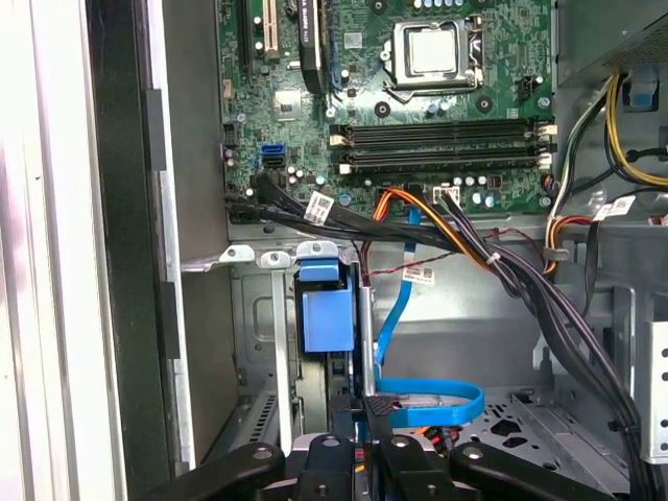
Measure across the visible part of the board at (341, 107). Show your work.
Real span ~ 24.5 cm
Opposite edges: (222, 107), (550, 107)
Span in the image = 550 - 222 = 328 px
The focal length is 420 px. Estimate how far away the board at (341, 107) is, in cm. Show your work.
Depth = focal length * real span / span in the image = 420 * 24.5 / 328 = 31.4 cm
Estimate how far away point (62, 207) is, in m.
0.343
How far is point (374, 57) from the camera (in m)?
0.307
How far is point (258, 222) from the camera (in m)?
0.319
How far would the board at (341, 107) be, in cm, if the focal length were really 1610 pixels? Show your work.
Depth = focal length * real span / span in the image = 1610 * 24.5 / 328 = 120.3 cm
